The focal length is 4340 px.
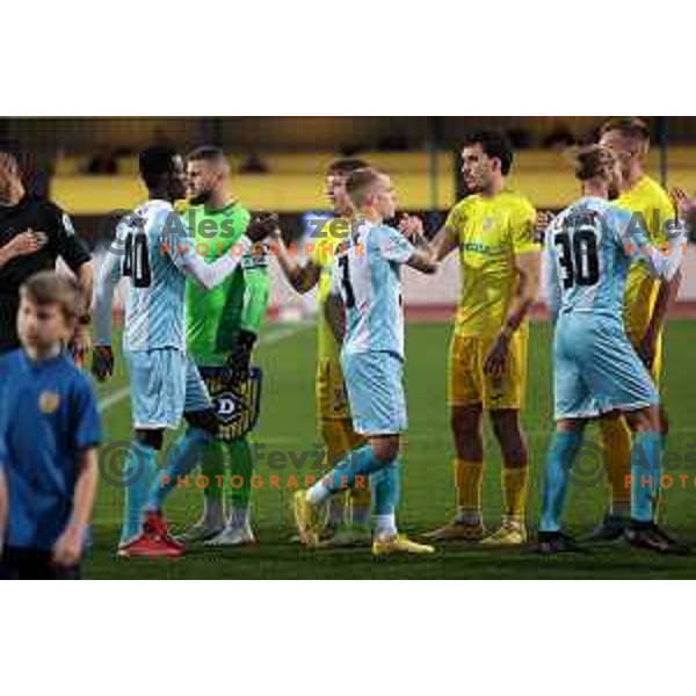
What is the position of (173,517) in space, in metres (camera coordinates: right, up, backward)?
(-0.83, -0.81, -20.73)

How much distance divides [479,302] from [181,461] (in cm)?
147

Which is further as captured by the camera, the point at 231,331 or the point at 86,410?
the point at 231,331

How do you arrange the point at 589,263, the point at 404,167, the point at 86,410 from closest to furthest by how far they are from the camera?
the point at 86,410
the point at 589,263
the point at 404,167

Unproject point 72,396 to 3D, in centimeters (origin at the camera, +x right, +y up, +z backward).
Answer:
(-85, -15, -1337)

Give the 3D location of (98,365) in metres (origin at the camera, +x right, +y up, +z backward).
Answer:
(-1.05, -0.08, -18.22)

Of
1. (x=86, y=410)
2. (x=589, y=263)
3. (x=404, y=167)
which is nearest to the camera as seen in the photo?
(x=86, y=410)

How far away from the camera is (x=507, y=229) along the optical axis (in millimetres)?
18562

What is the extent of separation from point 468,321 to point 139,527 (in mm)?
1690

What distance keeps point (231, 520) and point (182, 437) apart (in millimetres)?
491

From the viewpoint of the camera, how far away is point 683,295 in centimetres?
2514

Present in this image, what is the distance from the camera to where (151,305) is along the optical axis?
18312mm

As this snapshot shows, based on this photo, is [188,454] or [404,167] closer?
[188,454]

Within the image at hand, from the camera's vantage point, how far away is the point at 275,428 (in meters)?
28.9

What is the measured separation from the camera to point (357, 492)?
19141 mm

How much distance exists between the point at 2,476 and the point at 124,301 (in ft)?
19.8

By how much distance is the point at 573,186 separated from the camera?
22641mm

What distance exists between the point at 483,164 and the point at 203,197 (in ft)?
4.09

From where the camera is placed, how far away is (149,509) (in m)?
18.5

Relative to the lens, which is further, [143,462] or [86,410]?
[143,462]

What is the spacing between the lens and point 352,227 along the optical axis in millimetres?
18016

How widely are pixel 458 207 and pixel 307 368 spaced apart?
18738mm

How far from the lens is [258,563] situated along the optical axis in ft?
59.5
